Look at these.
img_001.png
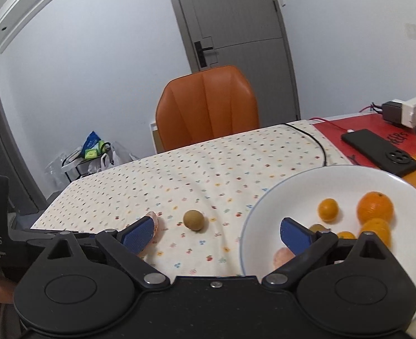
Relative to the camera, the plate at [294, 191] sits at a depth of 225 millimetres.
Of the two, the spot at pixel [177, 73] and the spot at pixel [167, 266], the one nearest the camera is the spot at pixel [167, 266].
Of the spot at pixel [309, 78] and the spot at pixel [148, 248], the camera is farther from the spot at pixel [309, 78].
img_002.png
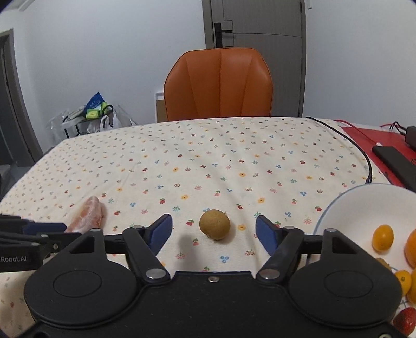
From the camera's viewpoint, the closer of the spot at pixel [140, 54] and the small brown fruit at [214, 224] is the small brown fruit at [214, 224].
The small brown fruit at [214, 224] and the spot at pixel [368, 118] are 1035 millimetres apart.
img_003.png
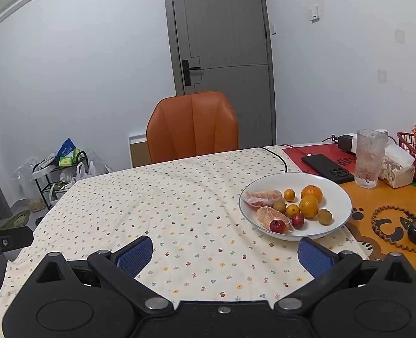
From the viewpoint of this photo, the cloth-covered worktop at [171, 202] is 507 millimetres away.
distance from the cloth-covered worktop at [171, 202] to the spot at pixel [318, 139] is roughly 1169 millimetres
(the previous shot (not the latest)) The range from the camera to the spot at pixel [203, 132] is 354 millimetres.
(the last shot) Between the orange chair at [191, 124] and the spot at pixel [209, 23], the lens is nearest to the orange chair at [191, 124].
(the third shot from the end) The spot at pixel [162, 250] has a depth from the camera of 242 millimetres.
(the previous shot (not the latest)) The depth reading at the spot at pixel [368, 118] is 738 millimetres.
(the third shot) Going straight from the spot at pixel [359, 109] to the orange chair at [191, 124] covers 859 millimetres.
